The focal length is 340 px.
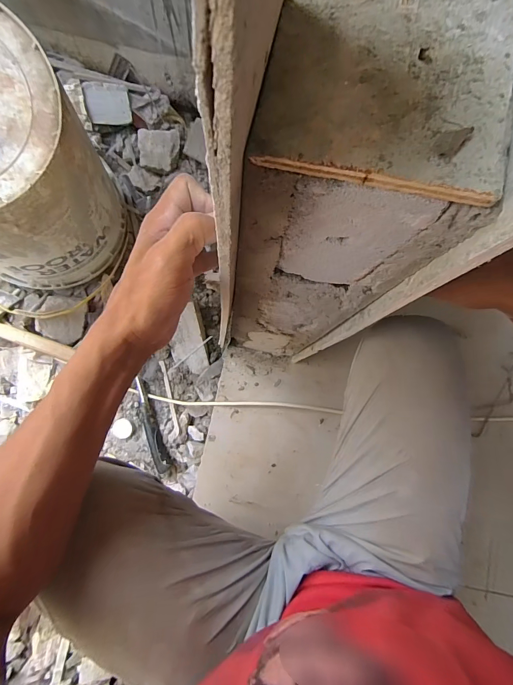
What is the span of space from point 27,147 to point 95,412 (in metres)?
0.353

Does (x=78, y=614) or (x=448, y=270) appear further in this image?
(x=78, y=614)

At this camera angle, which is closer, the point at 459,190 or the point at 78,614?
the point at 459,190

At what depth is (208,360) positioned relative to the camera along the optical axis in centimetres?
74.9

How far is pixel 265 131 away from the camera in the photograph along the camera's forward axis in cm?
15.5

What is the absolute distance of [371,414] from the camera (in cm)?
39.2

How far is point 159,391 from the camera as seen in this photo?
29.09 inches

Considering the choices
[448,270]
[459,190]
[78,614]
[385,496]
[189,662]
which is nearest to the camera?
[459,190]

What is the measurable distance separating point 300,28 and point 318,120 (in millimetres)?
52

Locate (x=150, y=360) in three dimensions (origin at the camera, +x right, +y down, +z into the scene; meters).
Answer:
(-0.234, 0.040, 0.747)

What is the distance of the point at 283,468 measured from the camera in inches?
26.85

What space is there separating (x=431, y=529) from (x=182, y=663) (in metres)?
0.291

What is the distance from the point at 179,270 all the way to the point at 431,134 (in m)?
0.153

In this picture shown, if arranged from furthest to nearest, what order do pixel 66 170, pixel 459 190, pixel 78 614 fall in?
pixel 66 170
pixel 78 614
pixel 459 190

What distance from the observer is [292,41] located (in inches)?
6.46

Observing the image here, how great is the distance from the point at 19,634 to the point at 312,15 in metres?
0.982

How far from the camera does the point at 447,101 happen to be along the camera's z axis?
156 mm

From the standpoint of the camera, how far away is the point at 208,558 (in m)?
0.371

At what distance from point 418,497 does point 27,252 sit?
0.631m

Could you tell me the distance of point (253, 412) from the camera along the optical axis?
0.688 metres

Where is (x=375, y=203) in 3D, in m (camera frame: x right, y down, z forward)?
(0.059, -0.069, 0.168)

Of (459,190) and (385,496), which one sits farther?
(385,496)

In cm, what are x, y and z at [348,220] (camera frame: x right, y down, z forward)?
(5.2, -6.8, 18.9)
